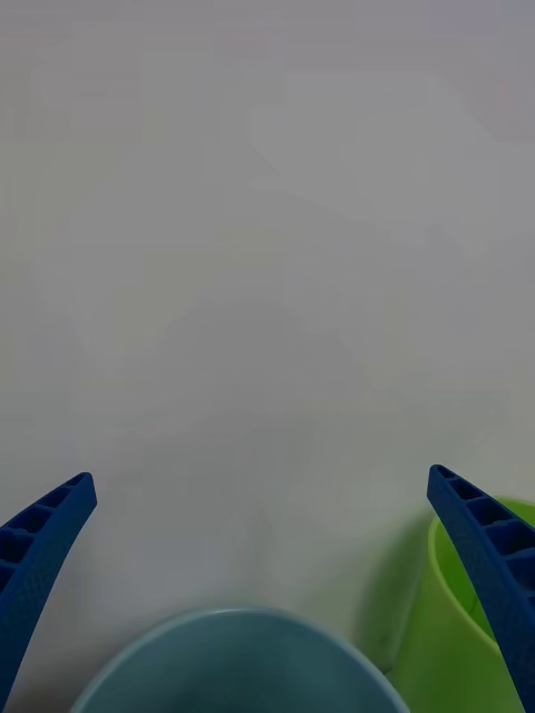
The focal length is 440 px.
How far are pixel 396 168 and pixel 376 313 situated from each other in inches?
2.83

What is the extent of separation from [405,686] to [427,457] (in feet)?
0.575

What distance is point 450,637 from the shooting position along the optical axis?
270 millimetres

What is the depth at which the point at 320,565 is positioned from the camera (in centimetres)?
29.1

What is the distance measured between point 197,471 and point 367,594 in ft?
0.643

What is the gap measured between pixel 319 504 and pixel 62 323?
186 mm

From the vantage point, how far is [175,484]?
213 millimetres

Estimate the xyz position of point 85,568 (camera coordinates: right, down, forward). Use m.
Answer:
(-0.086, 0.100, 0.206)

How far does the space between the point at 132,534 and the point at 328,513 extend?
125 millimetres

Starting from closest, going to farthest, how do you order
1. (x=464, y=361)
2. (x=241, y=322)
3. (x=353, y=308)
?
(x=241, y=322) → (x=353, y=308) → (x=464, y=361)

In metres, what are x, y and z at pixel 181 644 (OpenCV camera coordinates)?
(-0.046, 0.154, 0.234)

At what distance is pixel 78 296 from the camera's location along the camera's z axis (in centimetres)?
16.3

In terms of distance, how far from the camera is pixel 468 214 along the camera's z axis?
24.0cm

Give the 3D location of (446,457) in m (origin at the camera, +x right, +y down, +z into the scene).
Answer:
(0.132, 0.072, 0.319)

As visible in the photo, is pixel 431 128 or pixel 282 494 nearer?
pixel 431 128

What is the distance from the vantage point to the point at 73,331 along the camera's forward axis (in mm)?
165

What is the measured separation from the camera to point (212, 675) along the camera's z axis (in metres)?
0.246

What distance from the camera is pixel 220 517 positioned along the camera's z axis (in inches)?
9.28

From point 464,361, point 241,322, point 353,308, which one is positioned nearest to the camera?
point 241,322

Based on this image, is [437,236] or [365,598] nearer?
[437,236]

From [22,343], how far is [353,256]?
0.490 ft

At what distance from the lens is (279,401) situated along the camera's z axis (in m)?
0.225

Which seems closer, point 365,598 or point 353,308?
point 353,308
